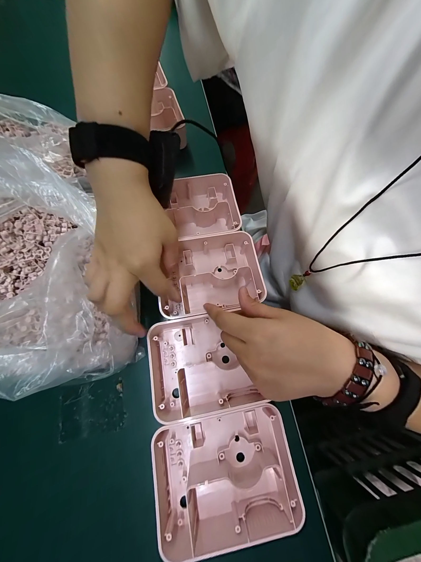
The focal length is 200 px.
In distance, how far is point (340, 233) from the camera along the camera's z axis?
17.6cm

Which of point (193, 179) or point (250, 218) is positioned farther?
point (250, 218)

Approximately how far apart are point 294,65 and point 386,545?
1.219 feet

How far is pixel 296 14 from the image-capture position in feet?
0.455

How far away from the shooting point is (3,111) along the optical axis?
291 millimetres

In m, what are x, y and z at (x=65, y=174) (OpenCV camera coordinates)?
(-0.216, -0.158, 0.302)

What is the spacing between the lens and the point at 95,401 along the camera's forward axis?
0.232 meters

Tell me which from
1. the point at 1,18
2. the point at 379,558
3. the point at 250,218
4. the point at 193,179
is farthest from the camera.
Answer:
the point at 1,18

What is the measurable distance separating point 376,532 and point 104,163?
354 millimetres

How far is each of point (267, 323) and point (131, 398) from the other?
18.2cm

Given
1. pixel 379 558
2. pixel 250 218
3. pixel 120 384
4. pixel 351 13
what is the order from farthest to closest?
1. pixel 250 218
2. pixel 120 384
3. pixel 379 558
4. pixel 351 13

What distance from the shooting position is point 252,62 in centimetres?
17.5

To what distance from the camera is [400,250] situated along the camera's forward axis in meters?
0.150

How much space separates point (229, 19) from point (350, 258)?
21.4 centimetres

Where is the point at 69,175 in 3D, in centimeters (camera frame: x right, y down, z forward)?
(-21.1, -15.8, 30.3)

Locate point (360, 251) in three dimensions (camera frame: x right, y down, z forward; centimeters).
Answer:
(12.5, -2.5, 16.9)

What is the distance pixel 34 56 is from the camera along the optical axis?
558mm

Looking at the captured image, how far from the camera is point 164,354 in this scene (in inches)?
9.74

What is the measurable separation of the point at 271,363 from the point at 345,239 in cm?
12.3

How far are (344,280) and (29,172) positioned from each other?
0.353 meters

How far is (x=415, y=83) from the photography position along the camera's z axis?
113 millimetres

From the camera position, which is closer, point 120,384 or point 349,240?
point 349,240
